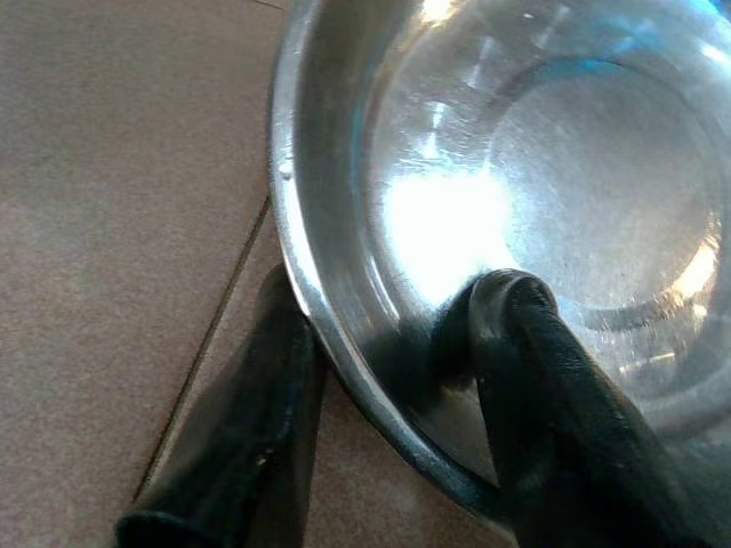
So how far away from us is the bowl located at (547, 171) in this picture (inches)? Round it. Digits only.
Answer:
5
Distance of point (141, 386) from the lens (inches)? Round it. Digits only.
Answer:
4
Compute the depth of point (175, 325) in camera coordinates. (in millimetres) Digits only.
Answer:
115
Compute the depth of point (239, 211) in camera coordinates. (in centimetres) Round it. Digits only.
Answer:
14
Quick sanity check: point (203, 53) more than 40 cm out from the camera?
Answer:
nope
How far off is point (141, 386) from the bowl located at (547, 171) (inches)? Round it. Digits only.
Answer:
4
